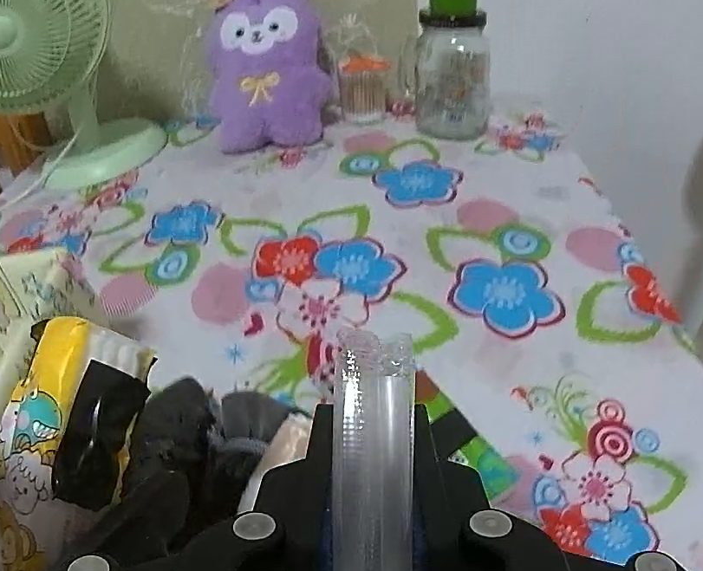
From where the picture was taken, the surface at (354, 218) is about 0.46m away.
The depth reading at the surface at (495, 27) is 0.62m.
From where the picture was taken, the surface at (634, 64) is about 0.63m away.
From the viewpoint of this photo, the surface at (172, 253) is 0.44m away.
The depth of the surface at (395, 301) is 0.37m.
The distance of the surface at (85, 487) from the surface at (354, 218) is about 0.37m.
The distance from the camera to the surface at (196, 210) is 0.49m.
